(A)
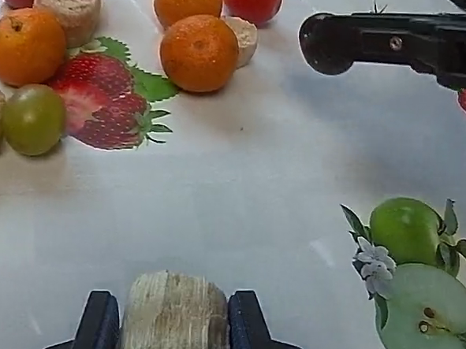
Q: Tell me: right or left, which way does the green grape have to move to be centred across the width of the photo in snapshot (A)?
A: Right.
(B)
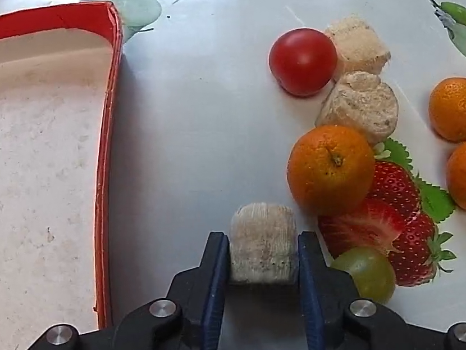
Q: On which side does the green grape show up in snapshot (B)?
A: Right.
